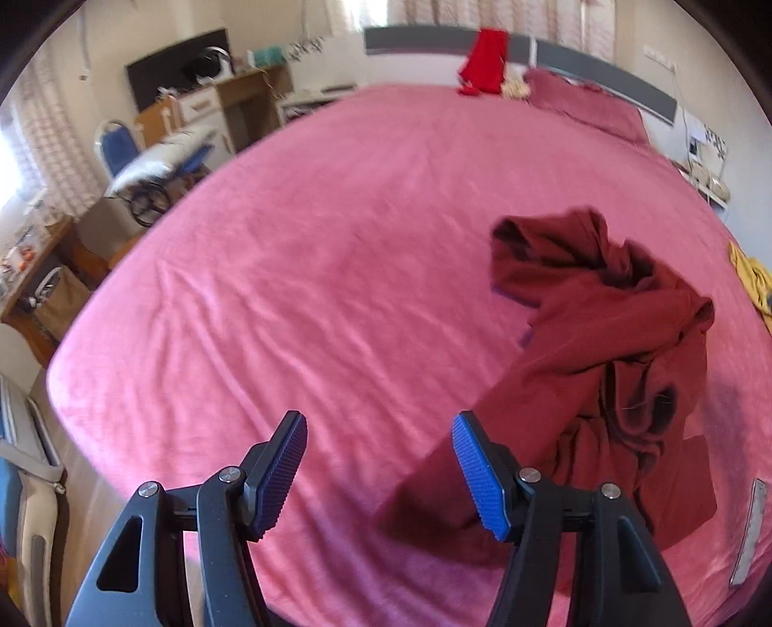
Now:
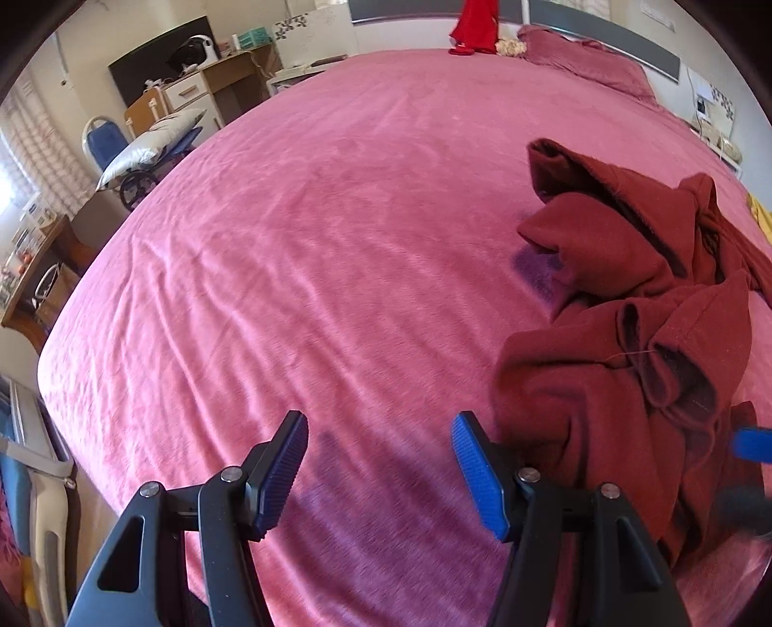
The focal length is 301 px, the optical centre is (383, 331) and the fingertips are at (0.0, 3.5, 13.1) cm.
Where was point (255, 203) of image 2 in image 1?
[300, 255]
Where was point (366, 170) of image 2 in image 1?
[402, 239]
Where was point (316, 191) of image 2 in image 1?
[359, 254]
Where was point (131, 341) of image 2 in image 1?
[179, 372]
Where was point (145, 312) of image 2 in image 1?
[193, 346]
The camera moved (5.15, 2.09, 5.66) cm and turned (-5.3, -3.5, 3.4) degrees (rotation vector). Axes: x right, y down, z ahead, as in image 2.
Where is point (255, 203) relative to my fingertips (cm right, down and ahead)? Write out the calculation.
Same point in image 1: (300, 255)
Lens distortion: too large to triangulate
Depth ~ 28.0 cm
Right of the camera ~ -13.7 cm
Down from the camera ~ -13.7 cm
Offset = (right, down, depth) - fingertips = (-13.7, -13.7, 28.0) - (0.0, 3.5, 13.1) = (-13.7, -17.2, 14.9) cm
Is that point where the fingertips would close? no
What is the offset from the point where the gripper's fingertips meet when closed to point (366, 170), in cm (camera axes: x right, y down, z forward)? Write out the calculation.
Same point in image 1: (402, 239)
Lens distortion: significant, but it mostly cancels in the depth
Without the rotation = (402, 239) rotated by (5.3, 3.5, -3.4) degrees = (415, 205)
Parallax in x = 415 - 366 = 49 px
Pixels from centre = 415 - 383 = 32 px
Depth = (focal length * move right - pixels from centre * move ahead) / parallax = (301 * 5.15 - 32 * 5.66) / 49 = (1550.15 - 181.12) / 49 = 1369.03 / 49 = 27.9 cm
Right of the camera ~ -1.7 cm
Down from the camera ~ -16.6 cm
Offset = (right, down, depth) - fingertips = (-1.7, -16.6, 27.9) - (0.0, 3.5, 13.1) = (-1.7, -20.1, 14.8) cm
Is that point where the fingertips would close? no
